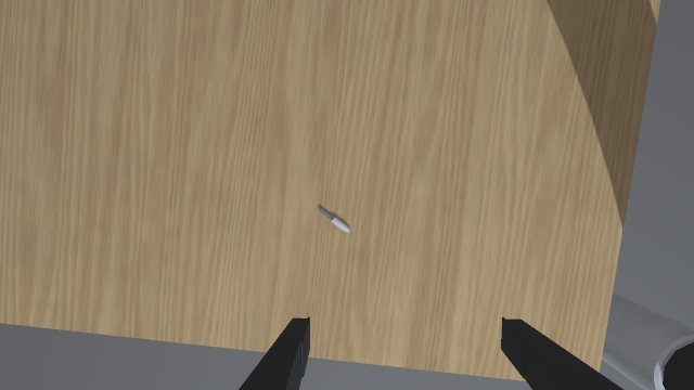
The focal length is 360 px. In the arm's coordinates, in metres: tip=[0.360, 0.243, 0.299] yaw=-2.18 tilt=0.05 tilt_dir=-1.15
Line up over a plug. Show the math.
Plug: at (335, 221)
Spot straight below the gripper: (364, 225)
Gap right in the picture ~ -0.031 m
Gap up in the picture ~ 0.005 m
Picture right, in the arm's axes = (cos(yaw), sin(yaw)) = (cos(-2.18), sin(-2.18)) = (-0.572, -0.820)
Picture up, in the arm's axes = (-sin(yaw), cos(yaw)) = (0.820, -0.572)
Move = gap right * picture right + gap up * picture up = -0.031 * (-0.572, -0.820) + 0.005 * (0.820, -0.572) = (0.022, 0.023) m
Goal = tip + move = (0.360, 0.243) + (0.022, 0.023) = (0.382, 0.266) m
Distance to move = sqrt(0.022**2 + 0.023**2) = 0.032 m
Lined up already (within 0.02 m)? 0.032 >= 0.02, so no
